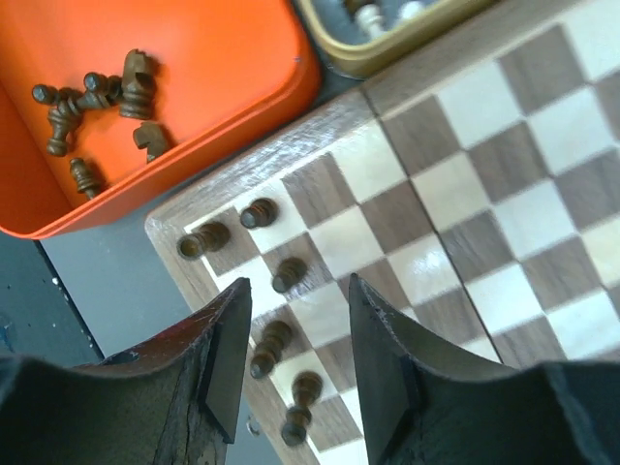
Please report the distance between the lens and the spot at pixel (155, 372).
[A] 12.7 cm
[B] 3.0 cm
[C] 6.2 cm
C
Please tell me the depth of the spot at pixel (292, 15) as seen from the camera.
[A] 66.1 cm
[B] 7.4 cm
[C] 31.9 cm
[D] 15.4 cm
D
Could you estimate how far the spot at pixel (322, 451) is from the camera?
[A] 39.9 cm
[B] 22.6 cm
B
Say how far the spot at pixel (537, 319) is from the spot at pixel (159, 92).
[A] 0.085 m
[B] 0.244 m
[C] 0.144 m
B
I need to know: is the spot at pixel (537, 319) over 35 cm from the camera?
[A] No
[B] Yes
A
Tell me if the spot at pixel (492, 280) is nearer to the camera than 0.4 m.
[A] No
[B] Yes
B
